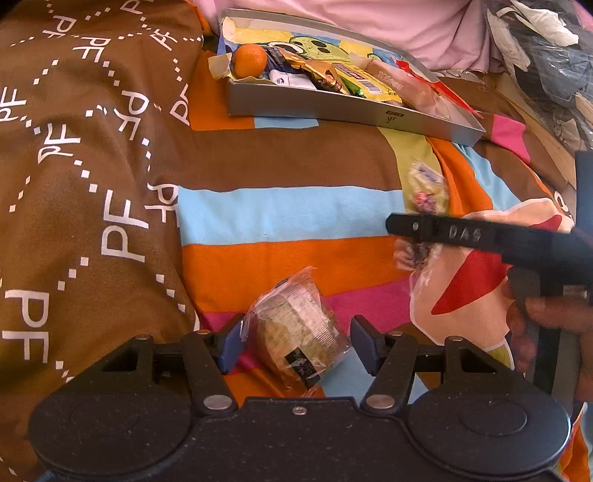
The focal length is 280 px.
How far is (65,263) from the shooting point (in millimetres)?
95

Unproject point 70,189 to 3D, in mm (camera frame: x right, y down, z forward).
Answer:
(-111, -32, 98)

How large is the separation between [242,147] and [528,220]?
1.173 ft

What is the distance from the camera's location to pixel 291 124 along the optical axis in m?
0.235

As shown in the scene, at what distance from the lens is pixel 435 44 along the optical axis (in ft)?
1.278

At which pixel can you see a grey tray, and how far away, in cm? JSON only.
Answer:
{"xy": [352, 111], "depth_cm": 23.8}

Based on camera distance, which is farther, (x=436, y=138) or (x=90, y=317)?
(x=436, y=138)

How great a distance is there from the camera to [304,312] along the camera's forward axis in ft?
0.463

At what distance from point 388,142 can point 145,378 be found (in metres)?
0.275

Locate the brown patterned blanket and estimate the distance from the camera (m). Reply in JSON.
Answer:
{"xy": [93, 185], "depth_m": 0.105}

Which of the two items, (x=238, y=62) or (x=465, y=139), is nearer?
(x=238, y=62)

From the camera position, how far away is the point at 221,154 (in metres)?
0.204

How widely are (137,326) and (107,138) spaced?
10.5 centimetres

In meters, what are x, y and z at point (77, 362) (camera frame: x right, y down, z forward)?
(-0.099, 0.047, 0.087)

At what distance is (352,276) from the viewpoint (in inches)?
7.76

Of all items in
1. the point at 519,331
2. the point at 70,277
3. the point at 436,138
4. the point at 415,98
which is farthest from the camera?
the point at 436,138

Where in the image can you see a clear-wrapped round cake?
(297, 334)

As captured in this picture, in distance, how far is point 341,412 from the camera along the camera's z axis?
0.189ft

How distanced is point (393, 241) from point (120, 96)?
0.238 m

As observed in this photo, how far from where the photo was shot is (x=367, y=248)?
211mm
